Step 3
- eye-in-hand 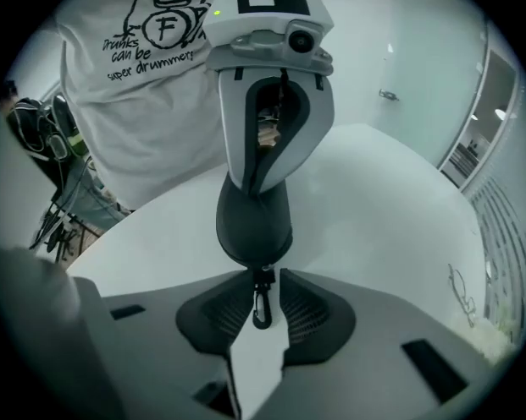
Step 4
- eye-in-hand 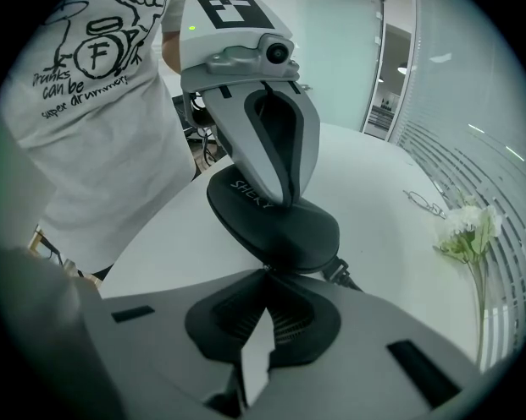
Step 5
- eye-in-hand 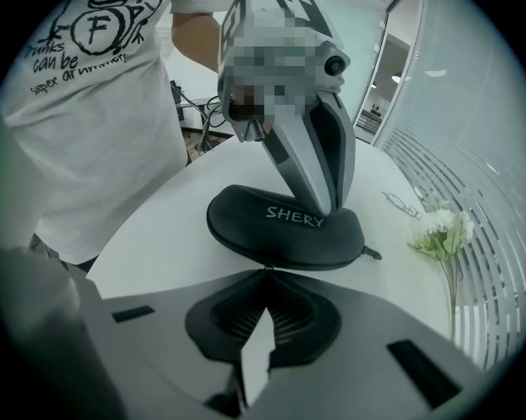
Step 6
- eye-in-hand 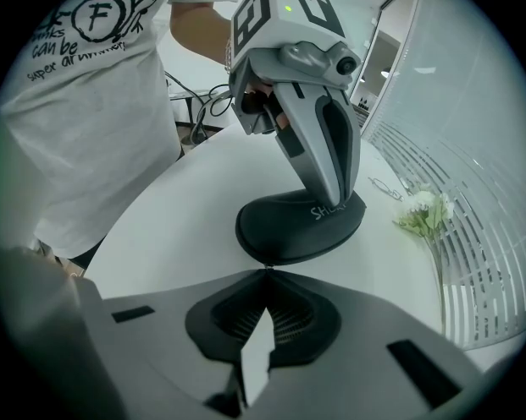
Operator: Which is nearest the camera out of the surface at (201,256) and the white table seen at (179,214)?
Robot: The surface at (201,256)
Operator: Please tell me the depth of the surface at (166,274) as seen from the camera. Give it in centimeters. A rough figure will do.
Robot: 11 cm
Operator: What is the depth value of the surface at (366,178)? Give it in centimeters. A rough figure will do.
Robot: 26 cm
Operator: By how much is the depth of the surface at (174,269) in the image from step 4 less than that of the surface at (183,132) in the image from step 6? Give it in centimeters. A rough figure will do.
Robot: 173 cm
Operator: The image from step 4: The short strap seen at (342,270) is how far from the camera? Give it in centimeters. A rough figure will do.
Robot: 10 cm
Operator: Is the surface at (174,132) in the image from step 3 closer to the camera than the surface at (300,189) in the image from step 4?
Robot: No
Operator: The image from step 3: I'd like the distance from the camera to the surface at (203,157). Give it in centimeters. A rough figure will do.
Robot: 25 cm
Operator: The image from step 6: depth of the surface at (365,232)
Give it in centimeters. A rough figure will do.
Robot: 17 cm
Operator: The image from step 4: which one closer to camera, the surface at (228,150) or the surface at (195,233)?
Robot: The surface at (228,150)
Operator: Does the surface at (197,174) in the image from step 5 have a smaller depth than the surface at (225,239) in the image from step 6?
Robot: No
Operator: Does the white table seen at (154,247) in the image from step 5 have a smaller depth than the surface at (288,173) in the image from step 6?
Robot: Yes
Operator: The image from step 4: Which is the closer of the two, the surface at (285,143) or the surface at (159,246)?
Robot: The surface at (285,143)
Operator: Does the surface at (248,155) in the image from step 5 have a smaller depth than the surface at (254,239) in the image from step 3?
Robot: No
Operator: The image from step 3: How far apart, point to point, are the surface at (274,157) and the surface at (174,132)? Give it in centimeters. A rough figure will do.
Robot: 22 cm
